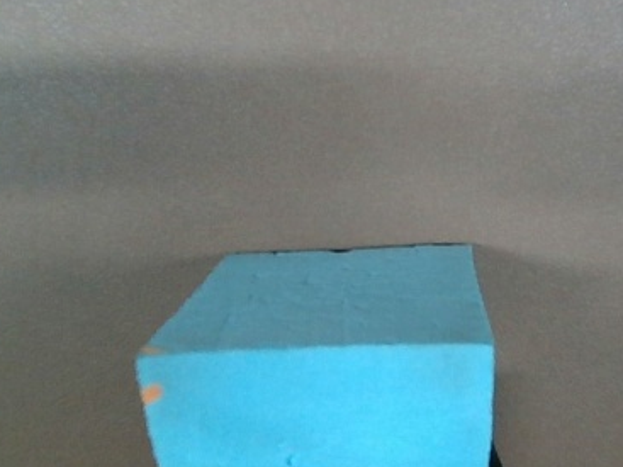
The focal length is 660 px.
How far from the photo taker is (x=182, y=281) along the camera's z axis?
178 millimetres

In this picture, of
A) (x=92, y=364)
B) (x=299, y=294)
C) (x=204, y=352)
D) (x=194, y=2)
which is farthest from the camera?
(x=92, y=364)

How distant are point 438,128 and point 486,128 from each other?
0.01 metres

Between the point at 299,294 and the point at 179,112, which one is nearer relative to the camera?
the point at 299,294

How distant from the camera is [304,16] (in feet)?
0.51

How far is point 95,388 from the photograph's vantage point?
0.629ft

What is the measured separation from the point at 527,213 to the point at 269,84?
0.07 metres

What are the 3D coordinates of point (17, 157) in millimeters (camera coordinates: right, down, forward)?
(-74, -20, 175)

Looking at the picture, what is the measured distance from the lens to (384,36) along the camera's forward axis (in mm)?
152

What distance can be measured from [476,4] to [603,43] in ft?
0.10

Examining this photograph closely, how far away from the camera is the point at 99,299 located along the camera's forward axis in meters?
0.18

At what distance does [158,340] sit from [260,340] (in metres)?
0.02

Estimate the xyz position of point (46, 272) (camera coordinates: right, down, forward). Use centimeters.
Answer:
(-7.0, 1.0, 18.4)

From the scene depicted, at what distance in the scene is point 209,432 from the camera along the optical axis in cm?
11.9

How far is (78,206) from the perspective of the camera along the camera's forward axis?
6.95 inches

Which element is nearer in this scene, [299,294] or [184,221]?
[299,294]

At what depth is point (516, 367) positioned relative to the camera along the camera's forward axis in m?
0.17
